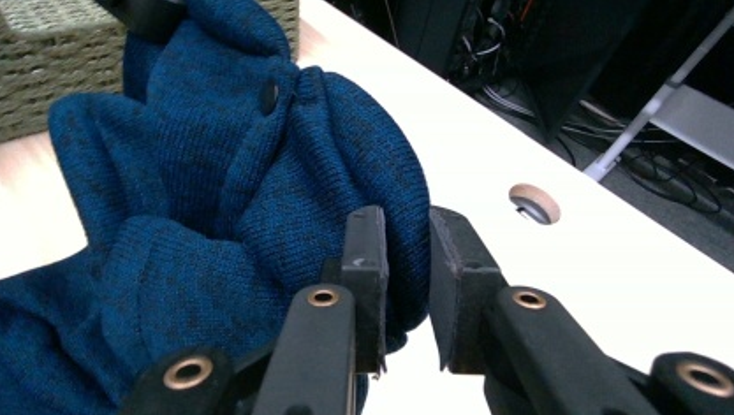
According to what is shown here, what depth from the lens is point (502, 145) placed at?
39.1 centimetres

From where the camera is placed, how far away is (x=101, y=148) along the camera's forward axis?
0.137 m

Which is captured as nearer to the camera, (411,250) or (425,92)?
(411,250)

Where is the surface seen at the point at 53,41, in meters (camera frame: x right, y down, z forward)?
(-0.224, -0.119, 0.271)

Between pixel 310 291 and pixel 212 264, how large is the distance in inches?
2.78

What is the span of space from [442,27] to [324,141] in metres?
1.370

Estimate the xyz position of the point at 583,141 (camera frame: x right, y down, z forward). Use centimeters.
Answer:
(103.3, -31.5, 182.2)

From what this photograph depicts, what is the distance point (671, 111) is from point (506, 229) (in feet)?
5.223

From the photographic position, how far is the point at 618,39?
1192 millimetres

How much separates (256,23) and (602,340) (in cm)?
28.7

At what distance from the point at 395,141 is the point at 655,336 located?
0.283 meters

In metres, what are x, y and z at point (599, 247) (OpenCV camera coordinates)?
(0.195, 0.033, 0.321)

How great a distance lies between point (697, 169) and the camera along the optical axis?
71.67 inches

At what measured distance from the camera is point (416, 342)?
9.42 inches

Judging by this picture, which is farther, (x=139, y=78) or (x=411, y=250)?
(x=139, y=78)

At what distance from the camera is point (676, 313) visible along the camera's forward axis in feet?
0.943

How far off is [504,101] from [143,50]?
72.67 inches

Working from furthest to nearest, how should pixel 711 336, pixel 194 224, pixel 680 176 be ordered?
pixel 680 176 → pixel 711 336 → pixel 194 224

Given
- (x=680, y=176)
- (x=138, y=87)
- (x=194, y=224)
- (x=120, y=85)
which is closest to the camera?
(x=194, y=224)

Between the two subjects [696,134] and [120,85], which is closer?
[120,85]

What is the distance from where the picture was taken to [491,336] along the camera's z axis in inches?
2.72

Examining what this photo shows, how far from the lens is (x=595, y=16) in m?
1.297

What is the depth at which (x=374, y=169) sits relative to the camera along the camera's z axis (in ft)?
0.326
